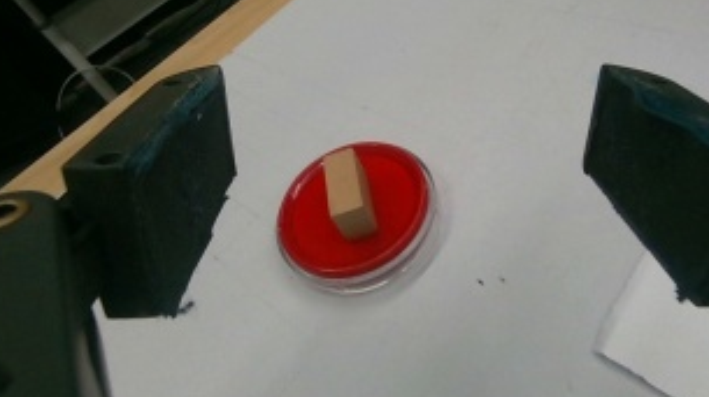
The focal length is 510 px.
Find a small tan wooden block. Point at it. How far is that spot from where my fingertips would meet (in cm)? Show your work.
Where the fingertips would meet: pixel (406, 108), depth ≈ 10.8 cm
Small tan wooden block: pixel (347, 186), depth ≈ 22.1 cm
Forward = object depth − fingertip depth = 22.1 − 10.8 = 11.3 cm
Right of the fingertips ≈ -2.1 cm
Down from the fingertips ≈ 2.9 cm
Straight-line distance = √(forward² + right² + down²) = √(11.3² + (-2.1)² + 2.9²) = 11.9 cm
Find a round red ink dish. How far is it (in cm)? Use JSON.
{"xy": [347, 265], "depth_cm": 22.0}
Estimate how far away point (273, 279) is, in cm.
24.4
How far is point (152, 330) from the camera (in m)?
0.24
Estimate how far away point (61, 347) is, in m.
0.05
